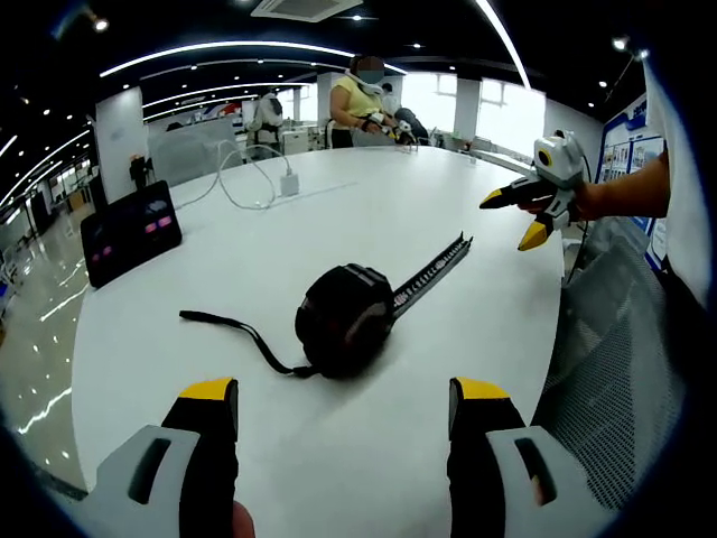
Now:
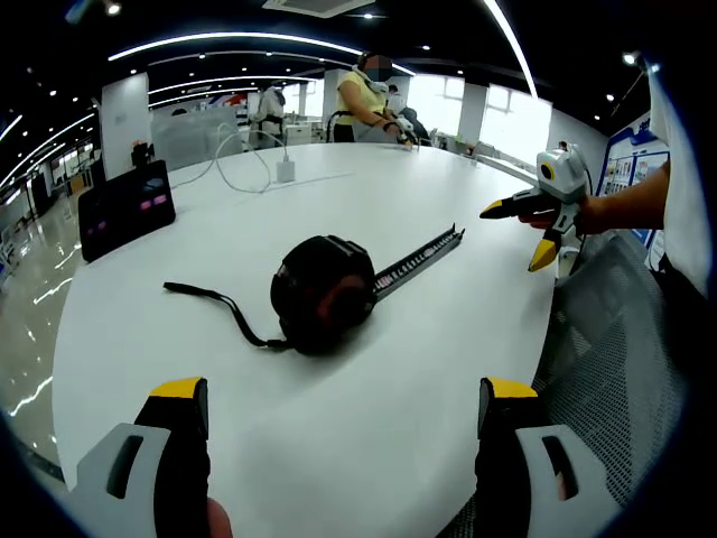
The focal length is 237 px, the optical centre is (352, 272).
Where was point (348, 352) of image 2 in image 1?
[372, 373]
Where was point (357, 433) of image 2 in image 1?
[386, 448]
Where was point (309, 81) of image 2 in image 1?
[302, 86]
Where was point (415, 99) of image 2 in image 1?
[408, 97]
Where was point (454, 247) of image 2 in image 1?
[463, 255]
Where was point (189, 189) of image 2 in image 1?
[194, 209]
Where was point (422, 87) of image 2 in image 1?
[416, 86]
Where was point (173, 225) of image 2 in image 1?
[180, 247]
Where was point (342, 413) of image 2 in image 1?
[370, 430]
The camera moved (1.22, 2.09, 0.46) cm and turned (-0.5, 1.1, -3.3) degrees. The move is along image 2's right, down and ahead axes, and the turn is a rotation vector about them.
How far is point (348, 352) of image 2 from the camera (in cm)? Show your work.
Same point in image 1: (372, 373)
Lens distortion: too large to triangulate
Depth ≈ 20.3 cm
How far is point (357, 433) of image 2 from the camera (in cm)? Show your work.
Same point in image 1: (386, 448)
Lens distortion: too large to triangulate
Depth ≈ 14.7 cm
